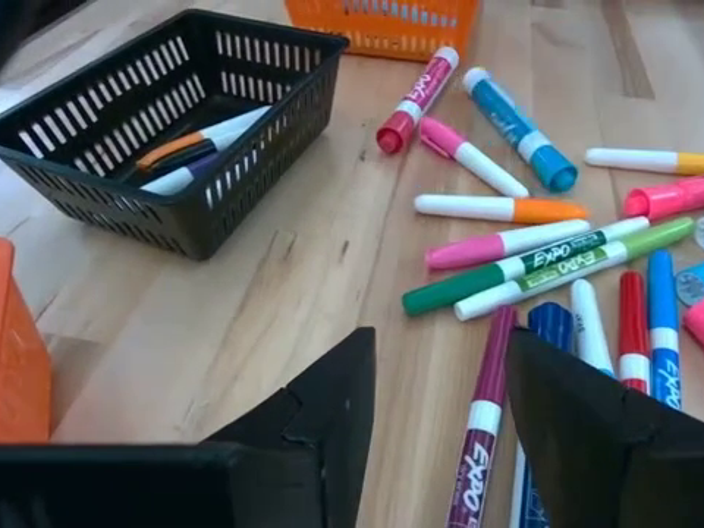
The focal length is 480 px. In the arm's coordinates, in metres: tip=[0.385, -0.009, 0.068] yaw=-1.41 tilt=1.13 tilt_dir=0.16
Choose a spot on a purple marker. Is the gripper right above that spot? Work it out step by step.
Purple marker: at (478, 431)
Spot straight below the gripper: (434, 479)
Offset right in the picture: about 0.016 m
Offset up in the picture: about 0.013 m
Picture right, in the arm's axes = (cos(yaw), sin(yaw)) = (cos(-1.41), sin(-1.41)) = (0.160, -0.987)
Picture up, in the arm's axes = (-sin(yaw), cos(yaw)) = (0.987, 0.160)
Move = offset right * picture right + offset up * picture up = 0.016 * (0.160, -0.987) + 0.013 * (0.987, 0.160) = (0.015, -0.014) m
Goal = tip + move = (0.385, -0.009) + (0.015, -0.014) = (0.400, -0.023) m
Length of the move = sqrt(0.015^2 + (-0.014)^2) = 0.021 m
Lined up (within 0.02 m)? 0.021 >= 0.02, so no
